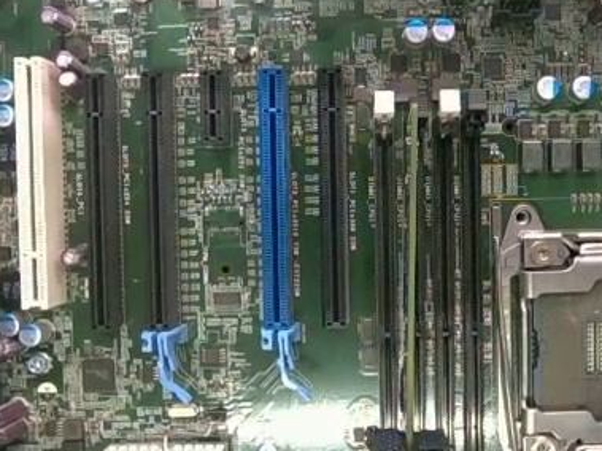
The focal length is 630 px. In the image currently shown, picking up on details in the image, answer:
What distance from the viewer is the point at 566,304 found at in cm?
21.3

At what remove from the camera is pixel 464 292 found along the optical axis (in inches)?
8.62

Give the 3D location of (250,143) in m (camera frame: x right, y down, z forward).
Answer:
(-0.018, -0.029, 0.228)

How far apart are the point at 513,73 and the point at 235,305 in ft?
0.43

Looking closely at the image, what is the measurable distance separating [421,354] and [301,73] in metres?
0.11

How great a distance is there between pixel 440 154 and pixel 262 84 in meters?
0.07

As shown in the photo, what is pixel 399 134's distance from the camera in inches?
8.65

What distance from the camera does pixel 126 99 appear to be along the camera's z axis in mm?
233

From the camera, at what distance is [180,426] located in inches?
9.24

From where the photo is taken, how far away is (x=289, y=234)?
0.736 ft

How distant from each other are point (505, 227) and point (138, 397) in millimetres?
147

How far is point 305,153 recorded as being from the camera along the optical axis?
0.23m

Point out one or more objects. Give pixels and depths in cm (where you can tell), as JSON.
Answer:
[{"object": "ram", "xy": [412, 275]}, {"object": "long blue slot connector", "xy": [275, 212], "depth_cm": 22.2}]

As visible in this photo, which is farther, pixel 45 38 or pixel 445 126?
pixel 45 38

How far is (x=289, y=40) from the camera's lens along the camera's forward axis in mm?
225

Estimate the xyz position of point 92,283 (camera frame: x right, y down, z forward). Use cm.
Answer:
(-7.1, 2.0, 22.6)
